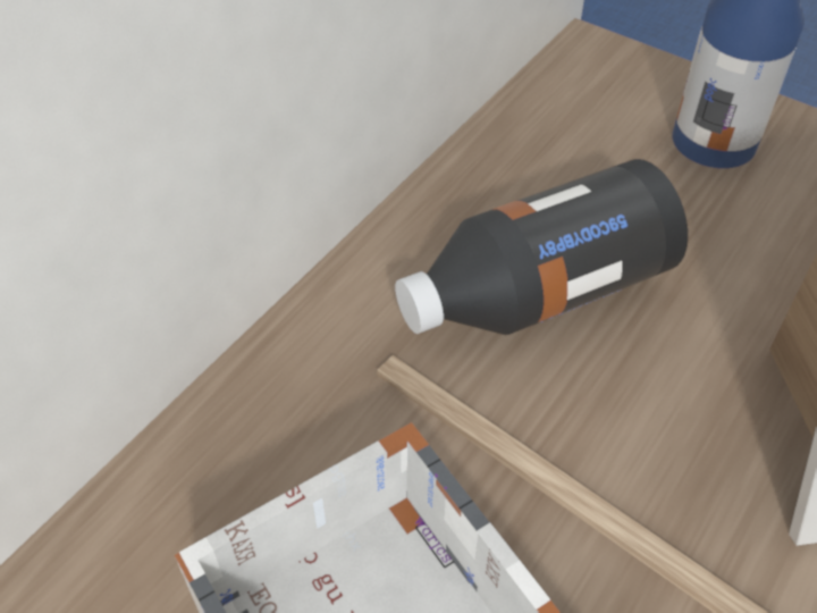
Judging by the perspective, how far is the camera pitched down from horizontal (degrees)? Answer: 50
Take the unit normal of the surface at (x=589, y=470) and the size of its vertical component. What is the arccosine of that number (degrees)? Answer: 0
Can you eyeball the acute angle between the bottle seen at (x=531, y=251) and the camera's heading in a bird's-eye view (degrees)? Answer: 63
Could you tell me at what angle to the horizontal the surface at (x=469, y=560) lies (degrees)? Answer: 90
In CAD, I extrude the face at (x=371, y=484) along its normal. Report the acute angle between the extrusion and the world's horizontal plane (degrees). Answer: 0
